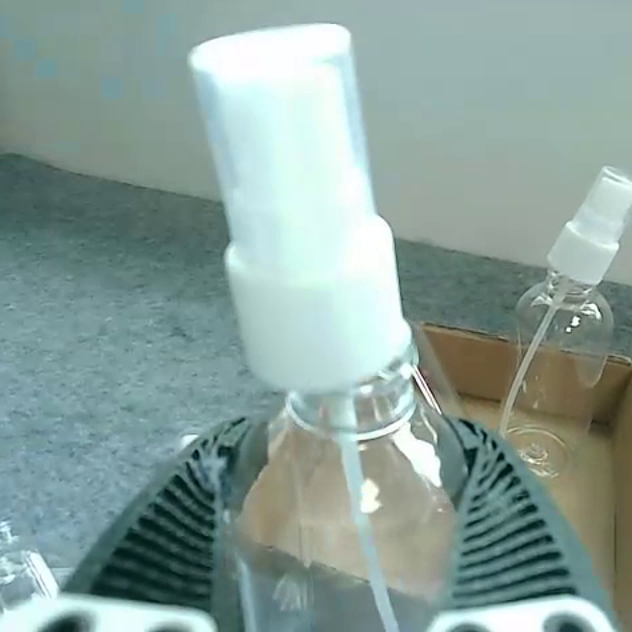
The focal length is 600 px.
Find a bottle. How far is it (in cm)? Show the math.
Pixel: (563, 315)
Edge pixels: (517, 308), (613, 330)
Span in the image = sqrt((613 - 517)^2 + (330 - 308)^2) = 98 px
Actual span ≈ 4.0 cm
Distance from the camera = focal length * actual span / span in the image = 600 * 4.0 / 98 = 24.5 cm
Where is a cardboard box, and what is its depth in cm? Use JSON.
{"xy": [611, 492], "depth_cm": 28.2}
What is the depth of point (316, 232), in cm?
8.1
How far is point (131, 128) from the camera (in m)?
0.587
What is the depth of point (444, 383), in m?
0.328
